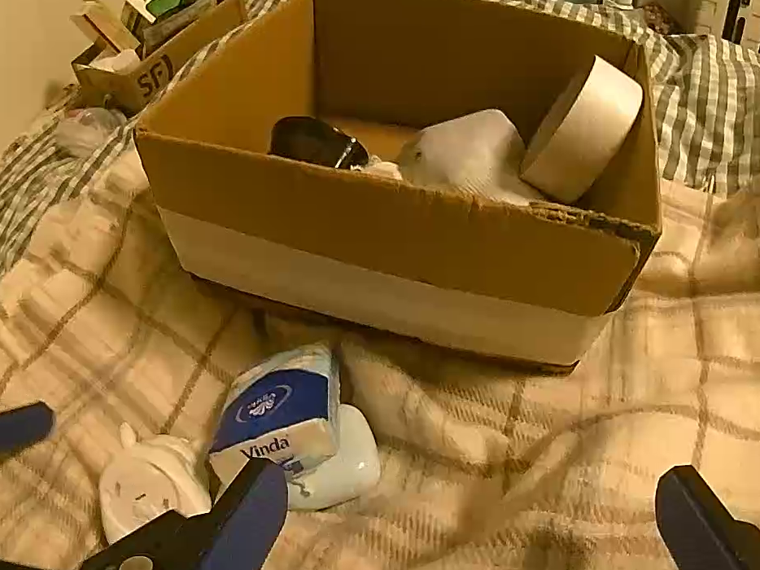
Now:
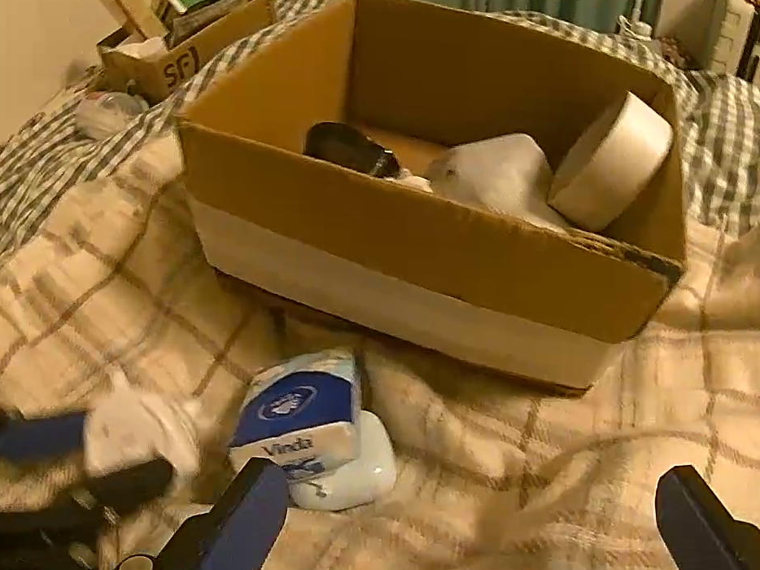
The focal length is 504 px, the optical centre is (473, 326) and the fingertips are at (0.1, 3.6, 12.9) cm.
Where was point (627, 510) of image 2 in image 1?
[608, 492]
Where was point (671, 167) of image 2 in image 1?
[642, 131]
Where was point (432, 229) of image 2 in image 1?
[396, 215]
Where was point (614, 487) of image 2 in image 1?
[592, 468]
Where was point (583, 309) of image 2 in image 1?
[557, 283]
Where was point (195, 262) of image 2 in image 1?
[171, 269]
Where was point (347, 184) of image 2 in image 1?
[307, 178]
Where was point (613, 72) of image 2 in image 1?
[581, 38]
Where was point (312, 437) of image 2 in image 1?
[287, 436]
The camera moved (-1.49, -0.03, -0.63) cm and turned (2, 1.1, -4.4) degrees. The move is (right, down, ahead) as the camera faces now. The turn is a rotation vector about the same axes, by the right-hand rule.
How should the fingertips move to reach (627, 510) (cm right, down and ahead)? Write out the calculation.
In image 1: (608, 492)
Lens distortion: too large to triangulate
Estimated depth ≈ 14.9 cm
Right of the camera ≈ 5.0 cm
Down from the camera ≈ 5.9 cm
From the fingertips = (right, down, depth) - fingertips = (5.0, 5.9, 14.9) - (0.1, 3.6, 12.9) = (4.9, 2.3, 2.0) cm
Is that point where the fingertips would close? no
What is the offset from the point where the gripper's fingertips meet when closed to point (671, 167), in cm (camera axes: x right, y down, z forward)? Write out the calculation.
In image 1: (642, 131)
Lens distortion: significant, but it mostly cancels in the depth
Without the rotation = (642, 131) rotated by (-2, -1.1, 4.4) degrees = (643, 165)
Parallax in x = 643 - 671 = -28 px
Pixels from centre = 643 - 473 = 170 px
Depth = (focal length · move right - pixels from centre · move ahead) / parallax = (504 · (-1.49) - 170 · (-0.63)) / (-28) = (-750.96 - (-107.1)) / (-28) = -643.86 / (-28) = 23.0 cm
Right of the camera ≈ 10.0 cm
Down from the camera ≈ -8.0 cm
From the fingertips = (right, down, depth) - fingertips = (10.0, -8.0, 23.0) - (0.1, 3.6, 12.9) = (9.9, -11.6, 10.1) cm
Is that point where the fingertips would close? no
